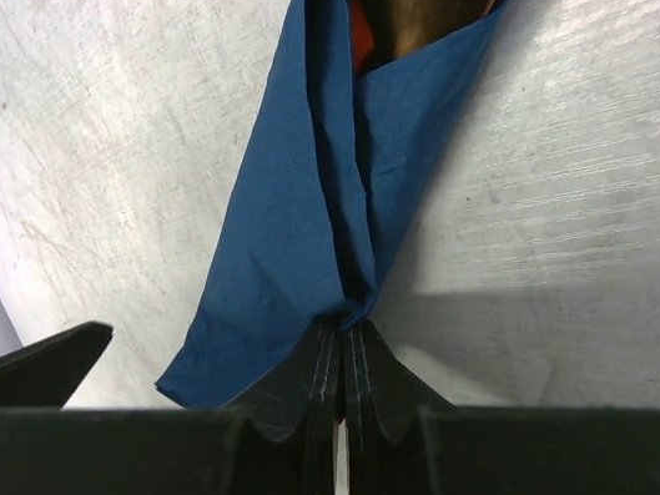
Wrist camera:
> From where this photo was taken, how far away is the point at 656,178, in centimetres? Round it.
Somewhere near 9 centimetres.
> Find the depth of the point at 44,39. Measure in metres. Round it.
Roughly 0.26 metres from the viewpoint.
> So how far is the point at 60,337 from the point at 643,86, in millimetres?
Around 218 millimetres, point to point.
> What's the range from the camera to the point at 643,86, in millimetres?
That's 85 millimetres.
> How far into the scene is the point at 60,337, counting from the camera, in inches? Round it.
I'd say 8 inches.
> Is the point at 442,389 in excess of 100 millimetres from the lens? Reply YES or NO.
YES
